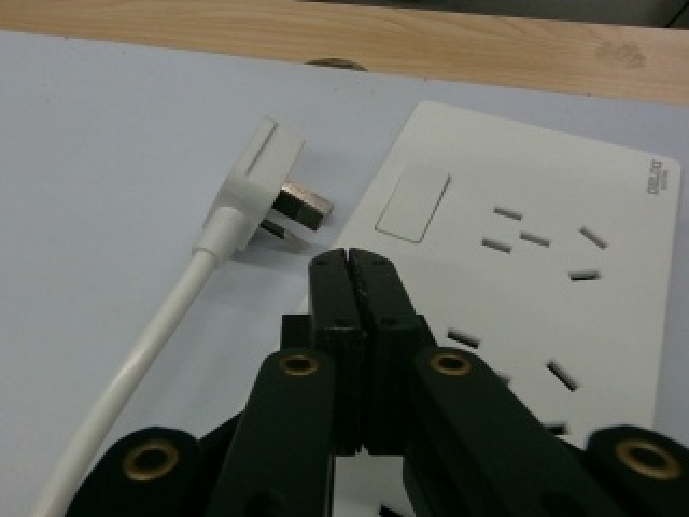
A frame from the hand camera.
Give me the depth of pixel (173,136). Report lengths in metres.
0.203 metres
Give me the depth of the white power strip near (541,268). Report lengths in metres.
0.131 metres
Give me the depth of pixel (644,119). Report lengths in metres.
0.202 metres
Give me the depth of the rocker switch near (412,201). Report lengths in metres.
0.145 metres
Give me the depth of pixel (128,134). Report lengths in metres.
0.205 metres
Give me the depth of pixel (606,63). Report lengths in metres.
0.260 metres
